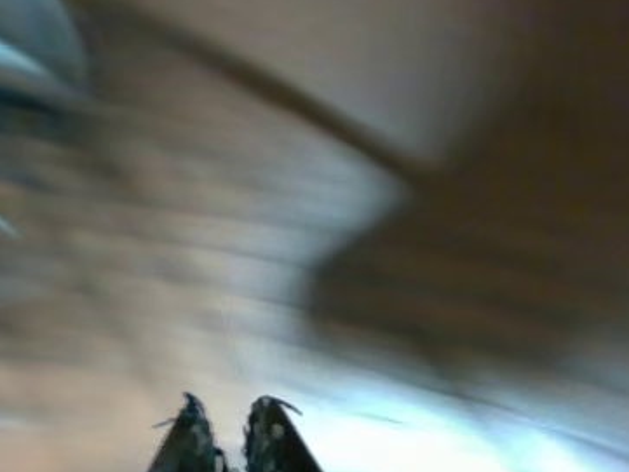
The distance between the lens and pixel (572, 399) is 9.2 centimeters.
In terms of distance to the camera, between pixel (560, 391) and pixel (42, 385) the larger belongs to pixel (42, 385).
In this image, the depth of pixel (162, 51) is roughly 9.5 centimeters.
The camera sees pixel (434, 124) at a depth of 8.8 centimeters.
